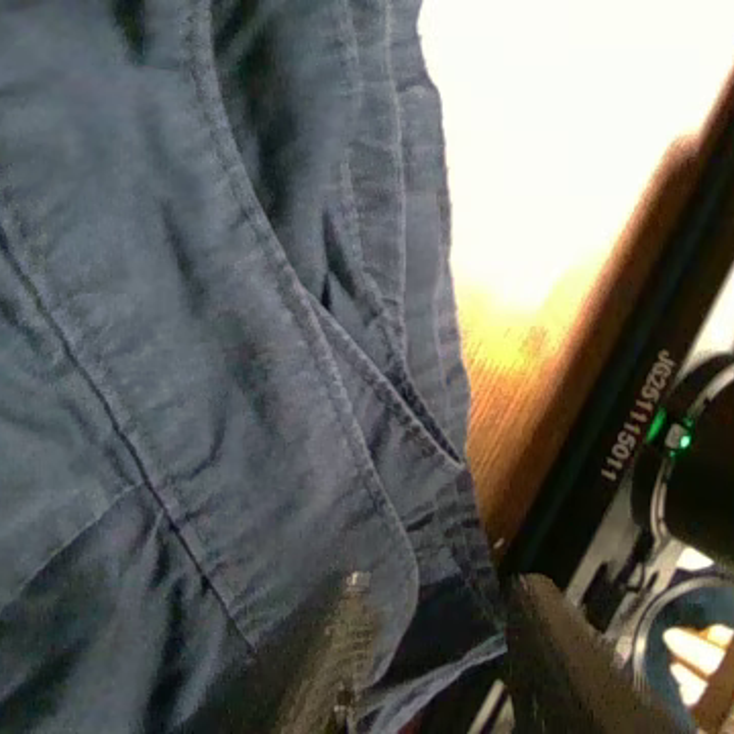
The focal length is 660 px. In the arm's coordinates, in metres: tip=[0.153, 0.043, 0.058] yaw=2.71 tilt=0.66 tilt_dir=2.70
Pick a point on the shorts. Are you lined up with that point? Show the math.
Shorts: pixel (51, 347)
Where the gripper would land if lowered vertically: (233, 411)
Offset right in the picture ≈ -0.032 m
Offset up in the picture ≈ 0.024 m
Picture right, in the arm's axes = (cos(yaw), sin(yaw)) = (cos(2.71), sin(2.71)) = (-0.908, 0.418)
Picture up, in the arm's axes = (-sin(yaw), cos(yaw)) = (-0.418, -0.908)
Move = offset right × picture right + offset up × picture up = -0.032 × (-0.908, 0.418) + 0.024 × (-0.418, -0.908) = (0.019, -0.035) m
Goal = tip + move = (0.153, 0.043) + (0.019, -0.035) = (0.172, 0.008) m
Length of the move = √(0.019² + (-0.035)²) = 0.040 m
Lined up (within 0.02 m)? 0.040 ≥ 0.02, so no
